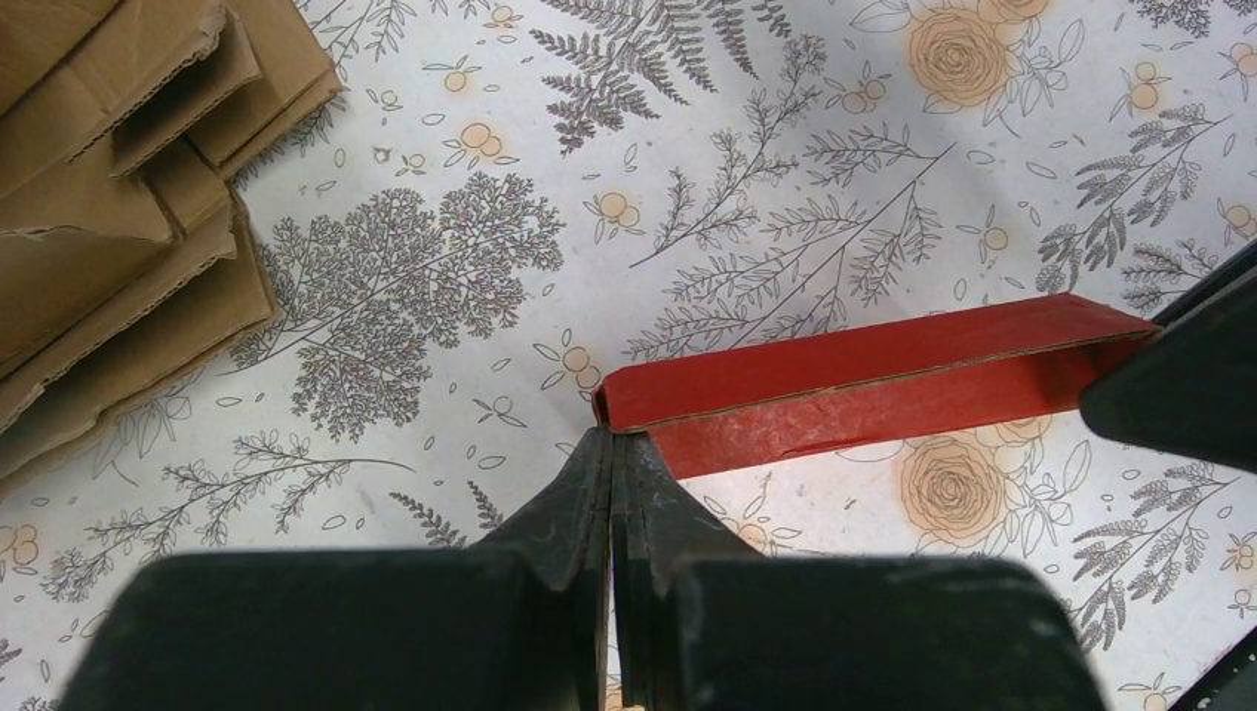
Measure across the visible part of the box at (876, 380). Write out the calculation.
True size ≈ 2.8 cm
Endpoints: (868, 328), (887, 439)
Size in pixels = sqrt((887 - 868)^2 + (439 - 328)^2) = 113 px
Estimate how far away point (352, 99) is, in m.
0.25
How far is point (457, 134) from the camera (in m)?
0.25
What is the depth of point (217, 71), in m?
0.20
